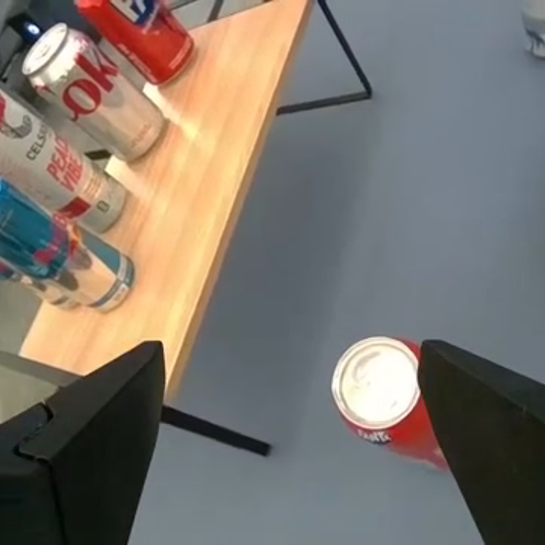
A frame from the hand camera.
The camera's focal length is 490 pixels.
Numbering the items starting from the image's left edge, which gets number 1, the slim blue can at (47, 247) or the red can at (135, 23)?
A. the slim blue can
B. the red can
A
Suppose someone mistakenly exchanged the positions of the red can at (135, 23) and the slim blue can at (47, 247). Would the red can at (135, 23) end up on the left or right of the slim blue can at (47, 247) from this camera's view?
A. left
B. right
A
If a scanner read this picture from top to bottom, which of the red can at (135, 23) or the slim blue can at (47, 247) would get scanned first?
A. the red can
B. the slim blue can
A
